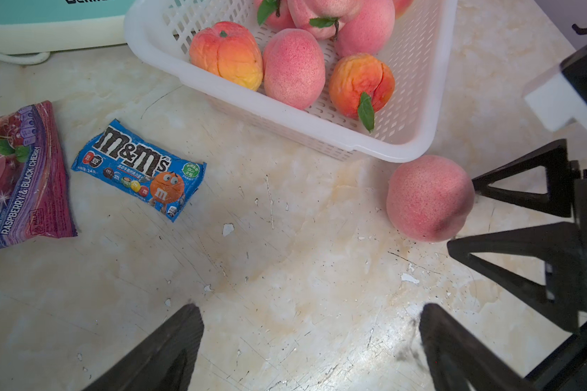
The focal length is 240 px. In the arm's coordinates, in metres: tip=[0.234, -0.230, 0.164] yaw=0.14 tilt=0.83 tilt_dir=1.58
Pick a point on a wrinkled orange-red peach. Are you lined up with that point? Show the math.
Wrinkled orange-red peach: pixel (224, 51)
Spot straight below the gripper: (285, 295)
Error right in the picture ≈ -0.067 m
Error up in the picture ≈ 0.194 m
Picture right, in the arm's axes = (cos(yaw), sin(yaw)) = (cos(0.14), sin(0.14)) = (0.990, 0.140)
Picture up, in the arm's axes = (-sin(yaw), cos(yaw)) = (-0.140, 0.990)
Move = error right * picture right + error up * picture up = -0.067 * (0.990, 0.140) + 0.194 * (-0.140, 0.990) = (-0.093, 0.183) m
Target = tip + move = (0.234, -0.230) + (-0.093, 0.183) = (0.141, -0.047) m
Distance to move = sqrt((-0.093)^2 + 0.183^2) = 0.205 m
Lined up (within 0.02 m)? 0.205 >= 0.02, so no
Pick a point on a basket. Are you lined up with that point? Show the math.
Basket: pixel (172, 10)
Spot straight below the gripper: (285, 295)
Error right in the picture ≈ -0.113 m
Error up in the picture ≈ 0.223 m
Picture right, in the arm's axes = (cos(yaw), sin(yaw)) = (cos(0.14), sin(0.14)) = (0.990, 0.140)
Picture up, in the arm's axes = (-sin(yaw), cos(yaw)) = (-0.140, 0.990)
Move = error right * picture right + error up * picture up = -0.113 * (0.990, 0.140) + 0.223 * (-0.140, 0.990) = (-0.143, 0.205) m
Target = tip + move = (0.234, -0.230) + (-0.143, 0.205) = (0.091, -0.025) m
Distance to move = sqrt((-0.143)^2 + 0.205^2) = 0.250 m
Lined up (within 0.02 m)? 0.250 >= 0.02, so no
